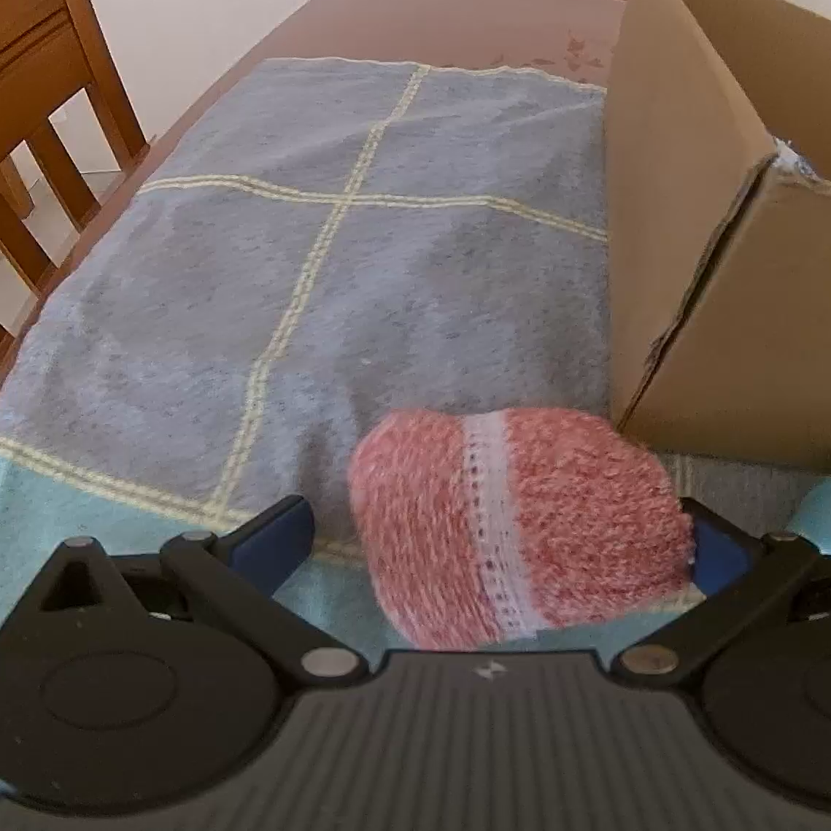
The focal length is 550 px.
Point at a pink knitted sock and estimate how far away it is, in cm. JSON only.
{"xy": [514, 522], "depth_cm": 12.1}
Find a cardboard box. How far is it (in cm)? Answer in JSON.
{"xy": [781, 322], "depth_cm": 10.8}
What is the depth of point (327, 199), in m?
0.224
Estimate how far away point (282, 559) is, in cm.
11.6
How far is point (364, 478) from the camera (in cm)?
13.1
